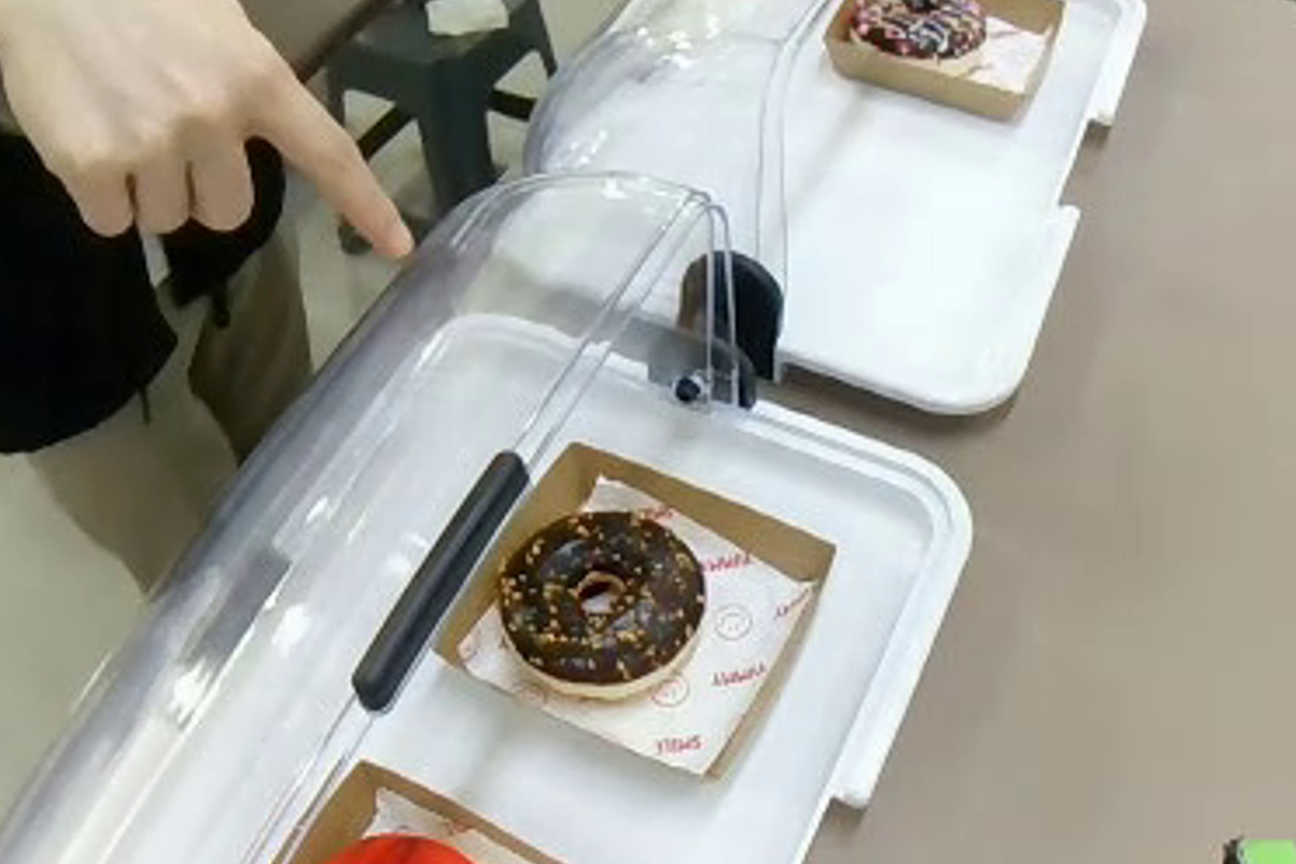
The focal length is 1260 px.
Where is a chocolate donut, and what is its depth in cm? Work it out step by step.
Pixel: (604, 594)
Opposite edges: (499, 604), (705, 604)
Apparent size = 705 - 499 = 206 px
Actual size: about 9.3 cm
Depth = focal length * actual size / apparent size = 1260 * 9.3 / 206 = 56.9 cm
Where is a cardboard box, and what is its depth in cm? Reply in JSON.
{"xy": [1022, 8], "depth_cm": 85.2}
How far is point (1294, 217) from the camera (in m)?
0.774
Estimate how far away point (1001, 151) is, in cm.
77.8
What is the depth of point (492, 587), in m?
0.571
